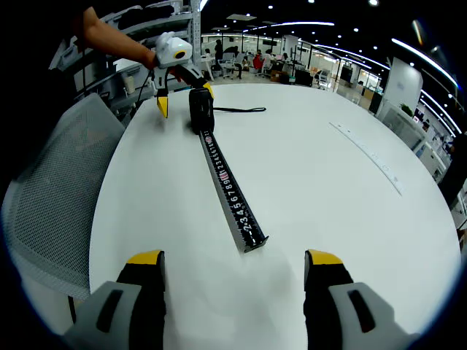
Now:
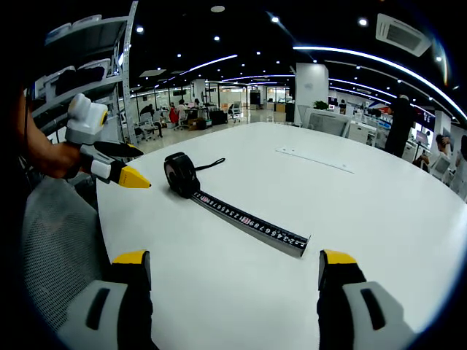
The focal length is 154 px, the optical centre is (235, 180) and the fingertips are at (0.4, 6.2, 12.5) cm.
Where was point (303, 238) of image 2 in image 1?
[261, 233]
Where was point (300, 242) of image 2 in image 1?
[254, 236]
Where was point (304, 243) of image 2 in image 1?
[259, 241]
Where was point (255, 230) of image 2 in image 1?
[222, 190]
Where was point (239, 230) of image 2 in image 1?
[213, 183]
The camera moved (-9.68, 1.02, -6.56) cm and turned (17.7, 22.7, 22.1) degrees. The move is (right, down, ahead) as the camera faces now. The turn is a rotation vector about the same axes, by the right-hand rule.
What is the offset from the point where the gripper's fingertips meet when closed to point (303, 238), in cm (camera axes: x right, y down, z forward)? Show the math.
Same point in image 1: (261, 233)
Lens distortion: too large to triangulate
Depth by eye: about 19.4 cm
Right of the camera: about 9.6 cm
Down from the camera: about 8.2 cm
From the fingertips = (right, down, depth) - fingertips = (9.6, 8.2, 19.4) - (0.4, 6.2, 12.5) = (9.2, 2.0, 6.9) cm
If I closed now, would that point be between the fingertips? no
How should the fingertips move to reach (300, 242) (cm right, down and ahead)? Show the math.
Same point in image 1: (254, 236)
Lens distortion: too large to triangulate
Depth by eye: about 18.9 cm
Right of the camera: about 9.1 cm
Down from the camera: about 8.7 cm
From the fingertips = (right, down, depth) - fingertips = (9.1, 8.7, 18.9) - (0.4, 6.2, 12.5) = (8.7, 2.5, 6.4) cm
If I closed now, would that point be between the fingertips? no
